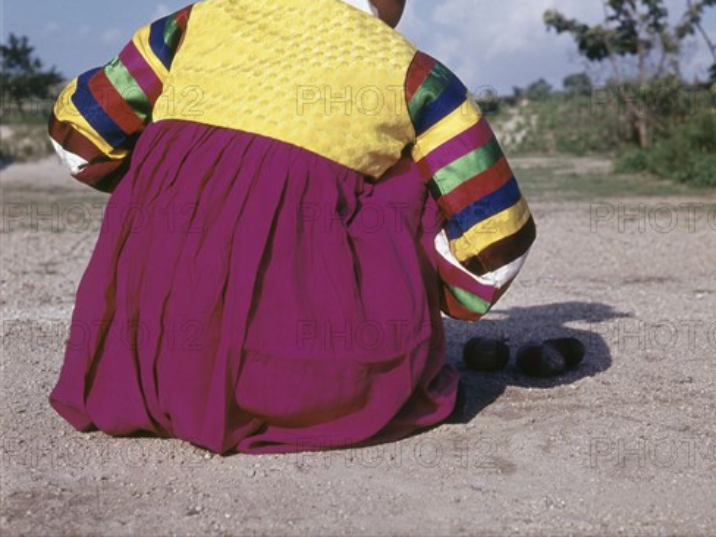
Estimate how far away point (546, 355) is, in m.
3.223
